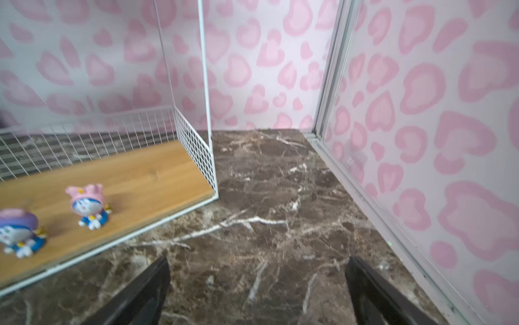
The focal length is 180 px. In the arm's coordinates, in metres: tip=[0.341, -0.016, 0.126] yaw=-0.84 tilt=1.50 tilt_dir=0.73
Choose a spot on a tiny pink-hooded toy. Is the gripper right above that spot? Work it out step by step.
Tiny pink-hooded toy: at (88, 207)
Spot straight below the gripper: below the picture
Offset right in the picture ≈ -0.189 m
Offset up in the picture ≈ 0.094 m
Picture right, in the arm's axes = (cos(yaw), sin(yaw)) = (cos(-0.84), sin(-0.84)) = (0.667, -0.745)
Picture up, in the arm's axes = (-sin(yaw), cos(yaw)) = (0.745, 0.667)
Move = offset right · picture right + offset up · picture up = -0.189 · (0.667, -0.745) + 0.094 · (0.745, 0.667) = (-0.056, 0.204) m
Target = tip + move = (0.341, -0.016) + (-0.056, 0.204) = (0.285, 0.188) m
Length of the move = √((-0.056)² + 0.204²) = 0.212 m
Lined up (within 0.02 m)? 0.212 ≥ 0.02, so no
